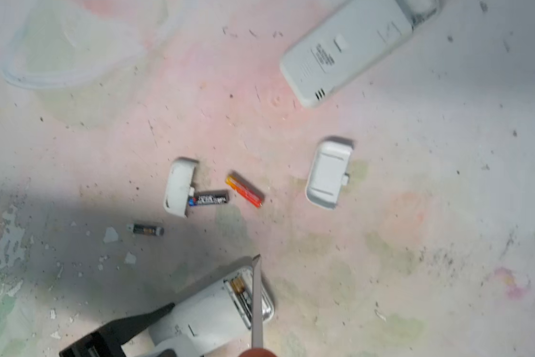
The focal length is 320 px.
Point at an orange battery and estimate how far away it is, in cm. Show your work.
Location: (252, 197)
Endpoints: (226, 178), (262, 204)
Size in pixels = √((262 - 226)² + (204 - 178)²) = 44 px
Actual size ≈ 4.3 cm
Depth = focal length × actual size / size in pixels = 320 × 4.3 / 44 = 31.3 cm
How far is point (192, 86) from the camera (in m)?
0.343
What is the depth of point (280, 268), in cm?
32.1
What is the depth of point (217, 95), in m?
0.336
